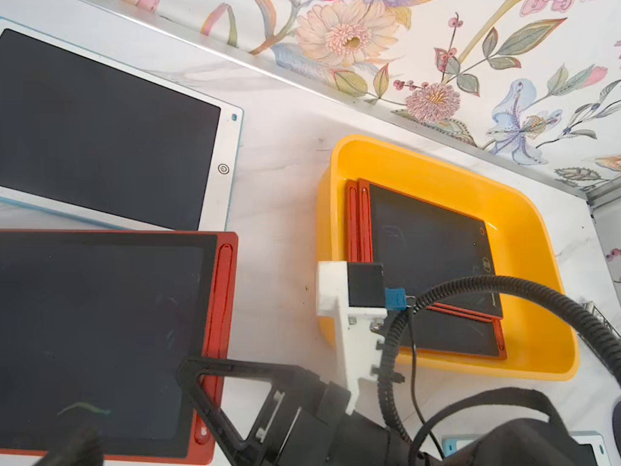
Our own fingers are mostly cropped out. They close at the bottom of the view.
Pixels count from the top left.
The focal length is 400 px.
**Question:** Looking down from my wrist, is the blue-edged white tablet near (x=42, y=125) off to my left? Yes or no?
**Answer:** Yes.

**Question:** Suppose you drive the end effector forward by 70cm. Would you still come up short of the blue-edged white tablet near (x=42, y=125)? Yes or no?
**Answer:** No.

